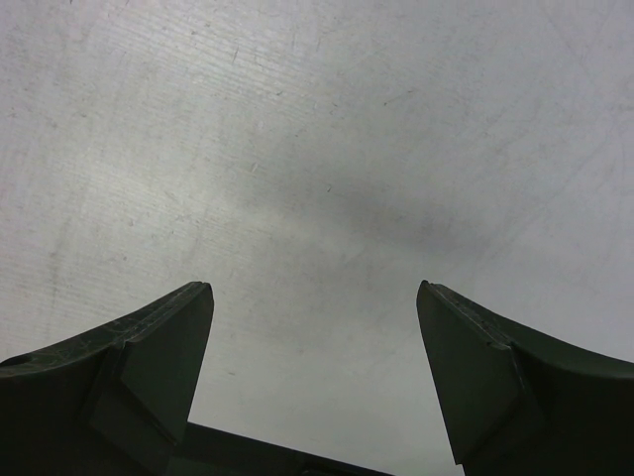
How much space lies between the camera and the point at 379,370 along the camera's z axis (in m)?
0.32

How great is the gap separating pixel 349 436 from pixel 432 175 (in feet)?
0.77

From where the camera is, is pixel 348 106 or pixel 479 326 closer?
pixel 479 326

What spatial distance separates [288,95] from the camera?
0.26 metres

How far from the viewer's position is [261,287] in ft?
0.96

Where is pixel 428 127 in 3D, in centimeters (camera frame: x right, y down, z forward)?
(7.8, -7.5, 26.9)

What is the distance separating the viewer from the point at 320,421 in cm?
33.3

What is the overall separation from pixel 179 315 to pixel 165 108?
0.596 ft

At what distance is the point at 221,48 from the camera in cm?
24.4

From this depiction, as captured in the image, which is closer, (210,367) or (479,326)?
(479,326)

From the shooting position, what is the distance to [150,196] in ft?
0.88

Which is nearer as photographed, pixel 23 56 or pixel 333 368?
pixel 23 56

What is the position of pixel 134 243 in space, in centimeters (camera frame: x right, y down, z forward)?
(-12.8, 0.5, 27.5)

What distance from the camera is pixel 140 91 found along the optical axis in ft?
0.81

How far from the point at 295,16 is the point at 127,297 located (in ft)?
0.74

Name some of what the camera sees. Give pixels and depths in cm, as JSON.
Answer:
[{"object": "bare tabletop", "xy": [317, 149], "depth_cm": 26.7}]

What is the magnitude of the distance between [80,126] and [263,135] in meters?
0.12

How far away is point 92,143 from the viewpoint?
25.3 cm
